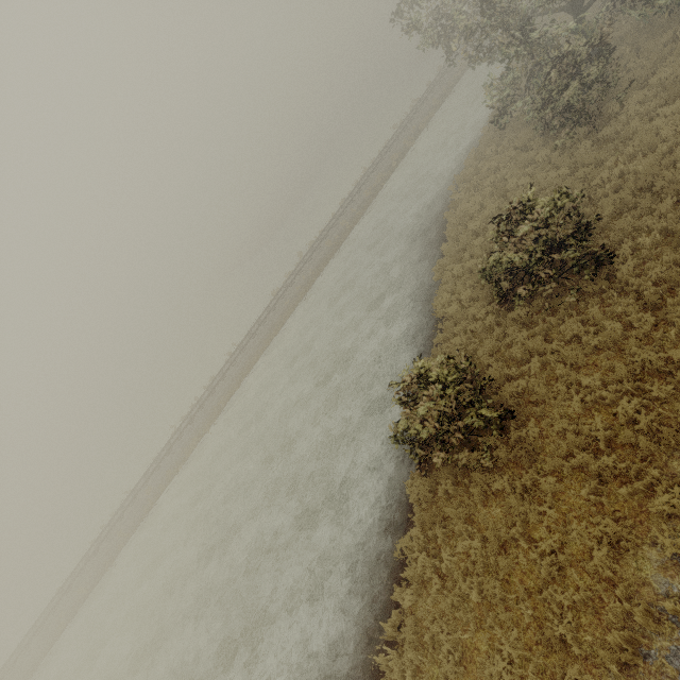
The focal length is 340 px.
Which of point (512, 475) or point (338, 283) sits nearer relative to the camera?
point (512, 475)

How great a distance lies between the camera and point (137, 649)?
16344 mm

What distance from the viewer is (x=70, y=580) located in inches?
1013

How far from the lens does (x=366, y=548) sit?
10359 millimetres

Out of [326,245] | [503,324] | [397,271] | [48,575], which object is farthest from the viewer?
[48,575]

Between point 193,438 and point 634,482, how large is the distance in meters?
26.1

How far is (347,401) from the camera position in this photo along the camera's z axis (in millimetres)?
15641

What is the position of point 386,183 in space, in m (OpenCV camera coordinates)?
(4.18, -14.18, 30.77)

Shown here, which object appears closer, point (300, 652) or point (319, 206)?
point (300, 652)

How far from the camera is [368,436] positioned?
523 inches

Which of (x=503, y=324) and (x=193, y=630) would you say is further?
(x=193, y=630)

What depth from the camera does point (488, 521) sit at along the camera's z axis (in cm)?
782

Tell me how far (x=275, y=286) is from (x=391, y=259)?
65.9ft

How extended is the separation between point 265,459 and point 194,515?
646cm

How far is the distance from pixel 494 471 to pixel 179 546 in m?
18.8

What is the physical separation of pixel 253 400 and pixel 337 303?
8.95 metres

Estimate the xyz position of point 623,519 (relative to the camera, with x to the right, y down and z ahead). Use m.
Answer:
(5.47, 3.46, 6.56)

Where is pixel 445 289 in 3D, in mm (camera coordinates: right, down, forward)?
(4421, -2111, 14219)

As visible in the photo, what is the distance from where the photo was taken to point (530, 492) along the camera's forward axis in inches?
313

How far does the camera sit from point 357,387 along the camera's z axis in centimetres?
1571

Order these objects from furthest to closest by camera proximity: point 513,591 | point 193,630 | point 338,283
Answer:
point 338,283
point 193,630
point 513,591

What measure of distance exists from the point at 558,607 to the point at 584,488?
2.31 m
